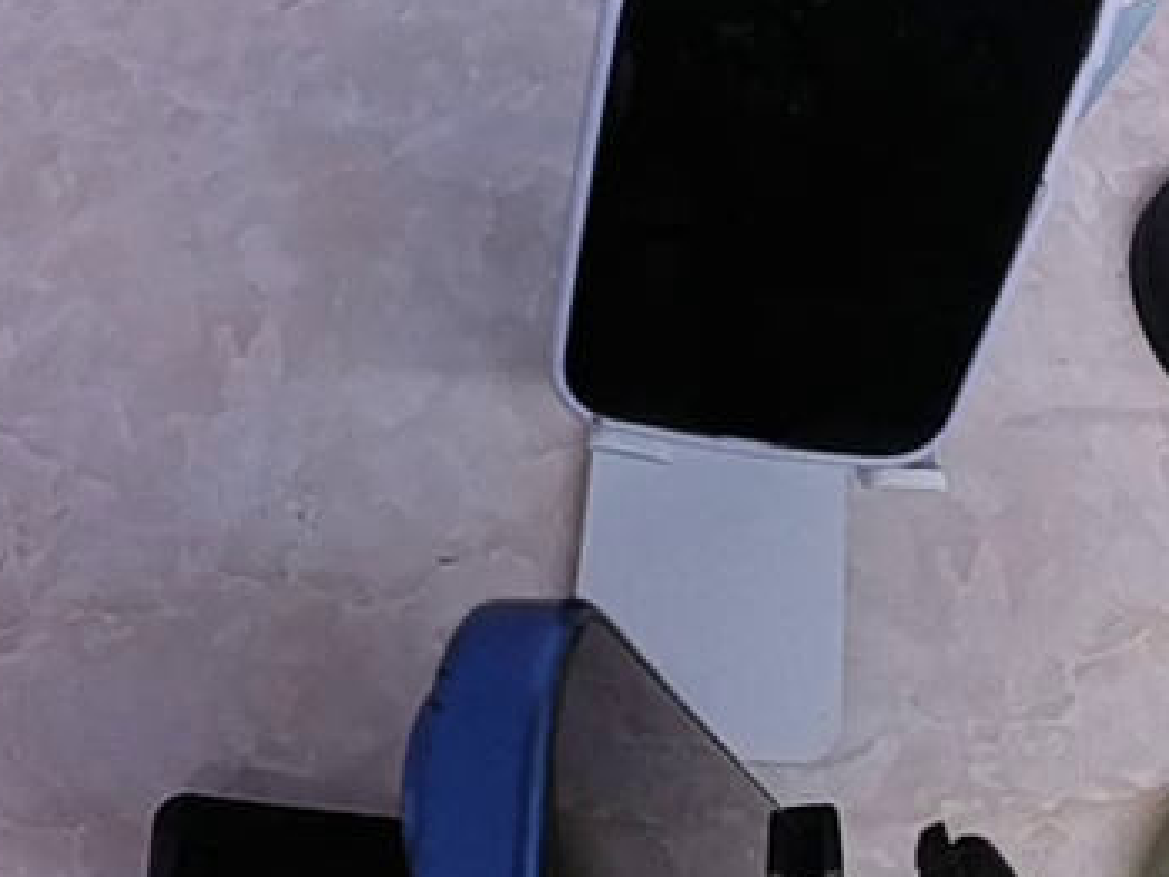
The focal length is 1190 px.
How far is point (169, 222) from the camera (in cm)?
32.4
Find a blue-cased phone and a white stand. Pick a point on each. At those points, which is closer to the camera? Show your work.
Blue-cased phone: at (507, 875), depth ≈ 5.9 cm
White stand: at (708, 624), depth ≈ 28.1 cm
Comparison: 5.9 < 28.1
Answer: blue-cased phone
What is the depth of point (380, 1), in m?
0.378
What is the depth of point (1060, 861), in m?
0.266
